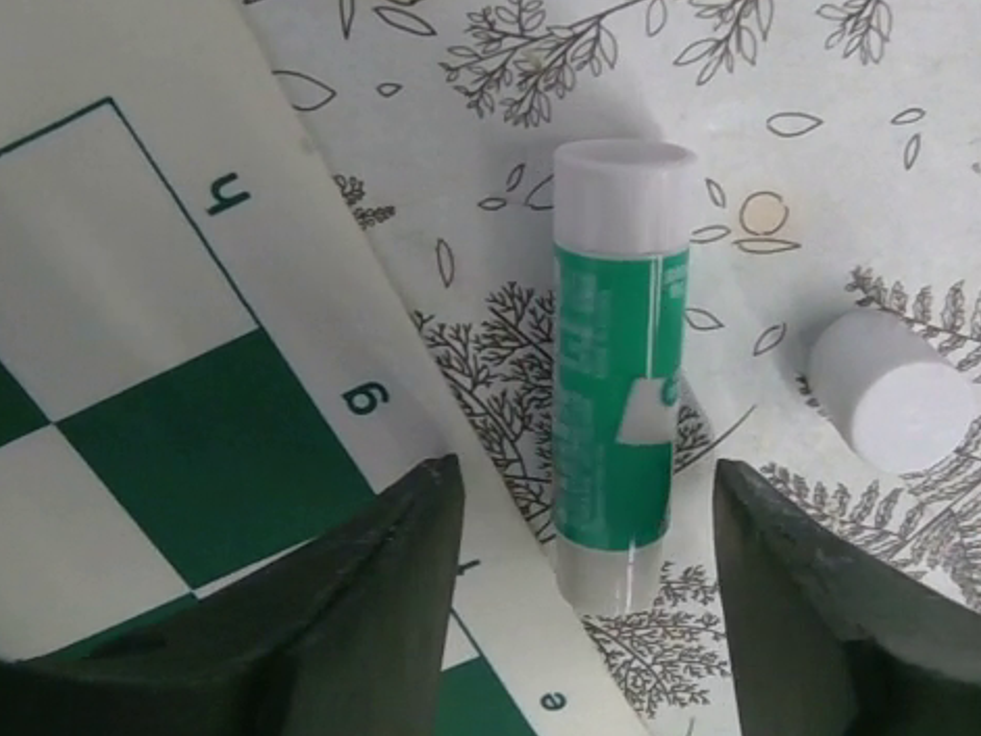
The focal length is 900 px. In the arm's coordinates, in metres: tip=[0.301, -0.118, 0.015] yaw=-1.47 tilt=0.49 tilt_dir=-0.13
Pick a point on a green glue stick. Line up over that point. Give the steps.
Green glue stick: pixel (625, 359)
Going straight down, the gripper lands at: (580, 478)
Offset right in the image: about 0.005 m
Offset up in the image: about 0.027 m
Image right, in the arm's axes = (cos(yaw), sin(yaw)) = (cos(-1.47), sin(-1.47)) = (0.101, -0.995)
Image up, in the arm's axes = (-sin(yaw), cos(yaw)) = (0.995, 0.101)
Move = offset right * image right + offset up * image up = 0.005 * (0.101, -0.995) + 0.027 * (0.995, 0.101) = (0.027, -0.002) m
Target = tip + move = (0.301, -0.118) + (0.027, -0.002) = (0.328, -0.120) m
Length of the move = sqrt(0.027^2 + (-0.002)^2) = 0.027 m
Lined up before moving (within 0.02 m)? 0.027 >= 0.02, so no
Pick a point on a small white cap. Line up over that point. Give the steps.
Small white cap: pixel (892, 388)
Going straight down, the gripper lands at: (580, 478)
Offset right in the image: about 0.044 m
Offset up in the image: about 0.021 m
Image right, in the arm's axes = (cos(yaw), sin(yaw)) = (cos(-1.47), sin(-1.47)) = (0.101, -0.995)
Image up, in the arm's axes = (-sin(yaw), cos(yaw)) = (0.995, 0.101)
Move = offset right * image right + offset up * image up = 0.044 * (0.101, -0.995) + 0.021 * (0.995, 0.101) = (0.025, -0.042) m
Target = tip + move = (0.301, -0.118) + (0.025, -0.042) = (0.326, -0.160) m
Length of the move = sqrt(0.025^2 + (-0.042)^2) = 0.049 m
Lined up before moving (within 0.02 m)? 0.049 >= 0.02, so no
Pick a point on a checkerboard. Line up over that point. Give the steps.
Checkerboard: pixel (21, 336)
Going straight down, the gripper lands at: (580, 478)
Offset right in the image: about -0.084 m
Offset up in the image: about 0.027 m
Image right, in the arm's axes = (cos(yaw), sin(yaw)) = (cos(-1.47), sin(-1.47)) = (0.101, -0.995)
Image up, in the arm's axes = (-sin(yaw), cos(yaw)) = (0.995, 0.101)
Move = offset right * image right + offset up * image up = -0.084 * (0.101, -0.995) + 0.027 * (0.995, 0.101) = (0.018, 0.086) m
Target = tip + move = (0.301, -0.118) + (0.018, 0.086) = (0.319, -0.032) m
Length of the move = sqrt(0.018^2 + 0.086^2) = 0.088 m
Lined up before moving (within 0.02 m)? 0.088 >= 0.02, so no
